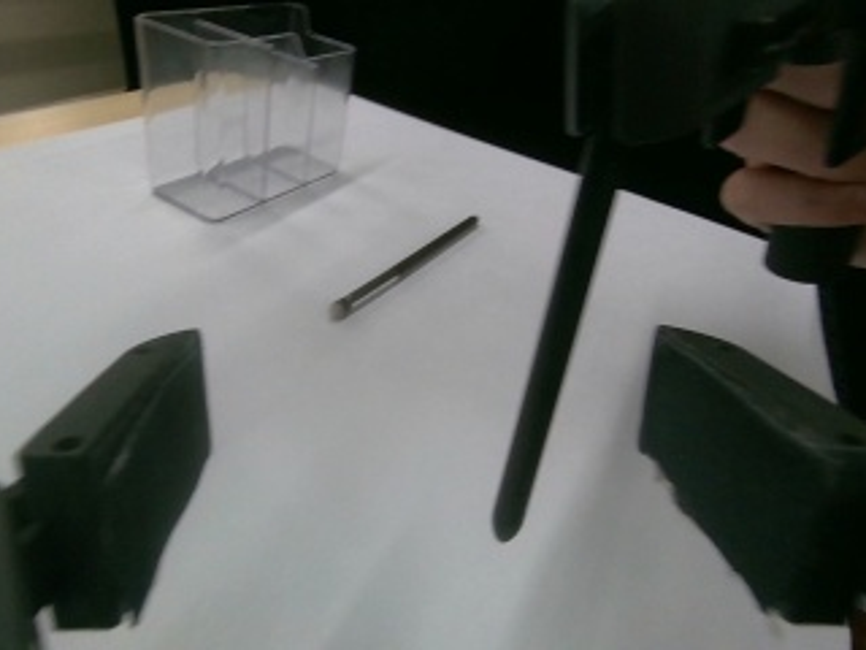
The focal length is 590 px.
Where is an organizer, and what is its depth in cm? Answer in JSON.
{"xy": [247, 79], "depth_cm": 31.3}
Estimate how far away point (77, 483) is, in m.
0.063
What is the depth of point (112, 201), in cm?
34.6
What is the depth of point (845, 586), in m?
0.067
